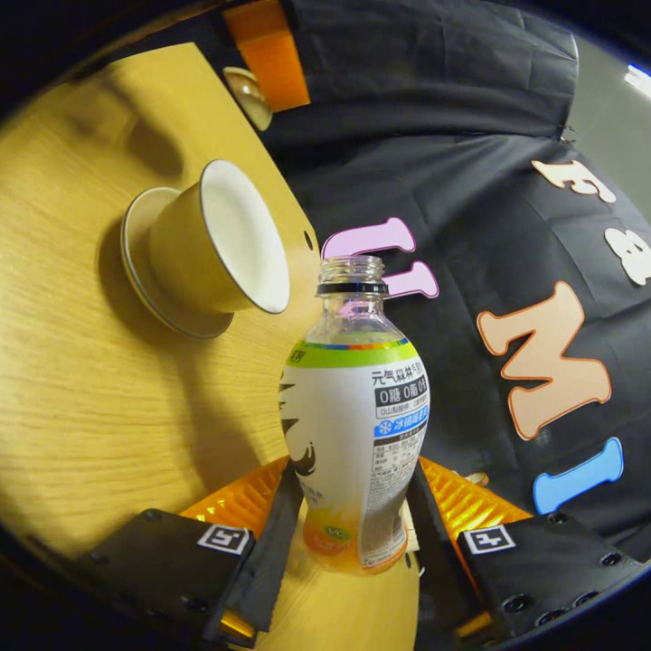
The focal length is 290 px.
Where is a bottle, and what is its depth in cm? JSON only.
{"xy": [353, 381], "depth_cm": 8.7}
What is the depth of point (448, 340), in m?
0.668
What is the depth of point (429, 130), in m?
0.737
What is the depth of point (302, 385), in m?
0.090
